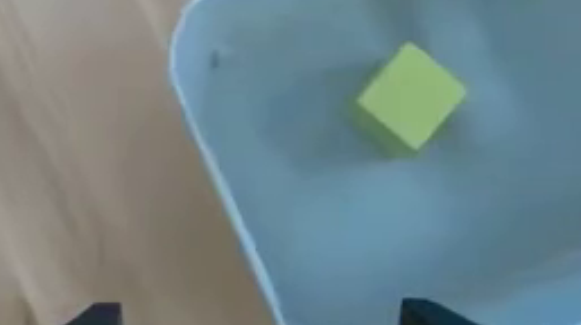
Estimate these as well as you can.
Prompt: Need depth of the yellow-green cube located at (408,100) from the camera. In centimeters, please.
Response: Around 28.3 cm

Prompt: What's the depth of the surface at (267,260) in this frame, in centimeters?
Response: Around 30.0 cm

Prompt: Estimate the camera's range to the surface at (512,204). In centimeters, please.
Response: Around 31.5 cm

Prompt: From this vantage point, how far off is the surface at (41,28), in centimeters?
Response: Around 29.6 cm

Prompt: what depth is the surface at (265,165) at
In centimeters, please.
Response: Around 30.2 cm

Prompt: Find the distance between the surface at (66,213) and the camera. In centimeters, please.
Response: Around 29.2 cm

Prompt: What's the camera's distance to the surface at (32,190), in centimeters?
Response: Around 29.0 cm

